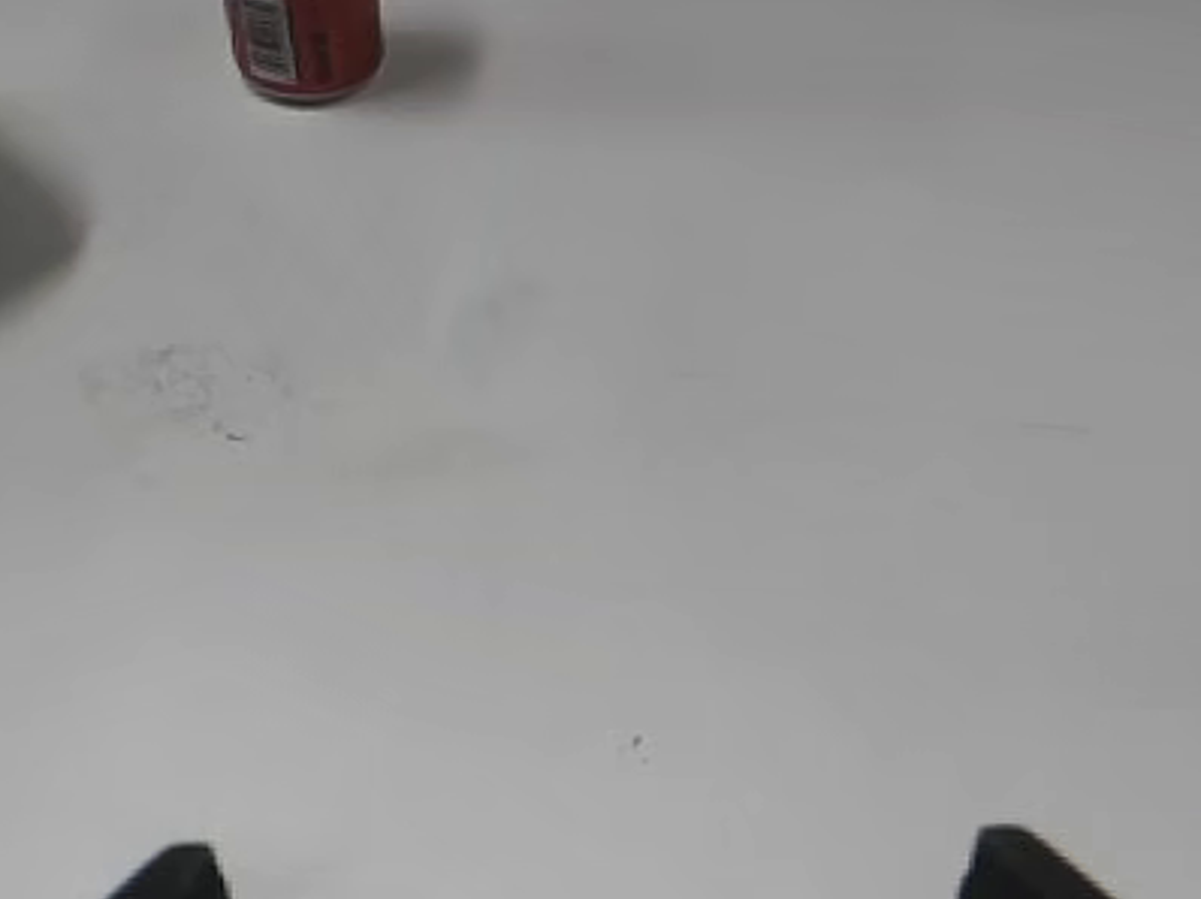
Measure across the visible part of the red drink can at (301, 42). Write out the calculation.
Actual size: about 5.4 cm
Endpoints: (233, 42), (381, 42)
Size in the image = 381 - 233 = 148 px
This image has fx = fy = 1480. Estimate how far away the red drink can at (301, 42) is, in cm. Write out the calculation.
Distance = focal length * actual size / size in the image = 1480 * 5.4 / 148 = 54.0 cm
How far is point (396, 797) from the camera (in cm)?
37.5
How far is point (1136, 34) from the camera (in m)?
0.61
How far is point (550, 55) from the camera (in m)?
0.59
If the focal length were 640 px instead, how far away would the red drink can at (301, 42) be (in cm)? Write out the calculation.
Distance = focal length * actual size / size in the image = 640 * 5.4 / 148 = 23.4 cm
